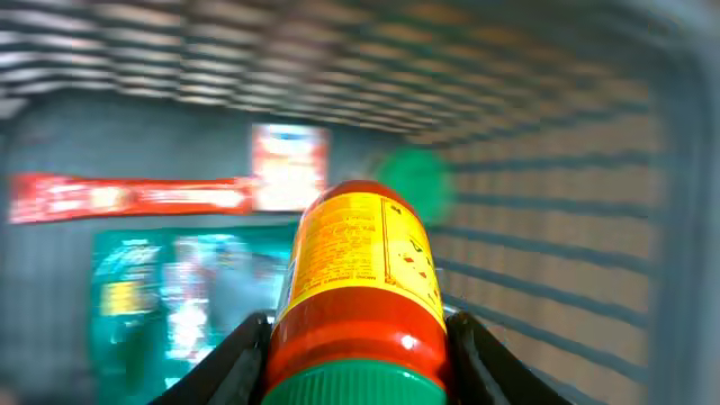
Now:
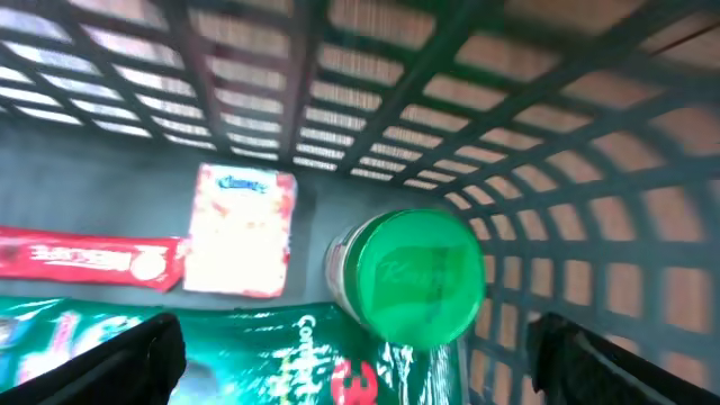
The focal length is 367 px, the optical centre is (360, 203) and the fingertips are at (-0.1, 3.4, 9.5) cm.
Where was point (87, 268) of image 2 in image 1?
[183, 203]
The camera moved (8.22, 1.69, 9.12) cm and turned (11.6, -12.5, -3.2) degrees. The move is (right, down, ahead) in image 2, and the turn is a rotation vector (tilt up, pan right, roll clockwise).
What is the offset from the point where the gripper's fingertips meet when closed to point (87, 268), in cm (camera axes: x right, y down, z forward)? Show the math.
Match in image 1: (183, 203)
Lens distortion: small
Without the rotation = (183, 203) rotated by (-11.6, 12.5, 3.2) degrees = (270, 268)
Disparity in x = 270 - 87 = 183 px
Pixels from centre = 270 - 360 = -90 px
Depth = (focal length × move right - pixels from centre × move ahead) / disparity = (367 × 8.22 - (-90) × 9.12) / 183 = (3016.74 - (-820.8)) / 183 = 3837.54 / 183 = 21.0 cm
Right of the camera ≈ -15.9 cm
Down from the camera ≈ 3.8 cm
Offset = (right, down, depth) - fingertips = (-15.9, 3.8, 21.0) - (-0.1, 3.4, 9.5) = (-15.8, 0.4, 11.5) cm
Is that point where the fingertips would close? no
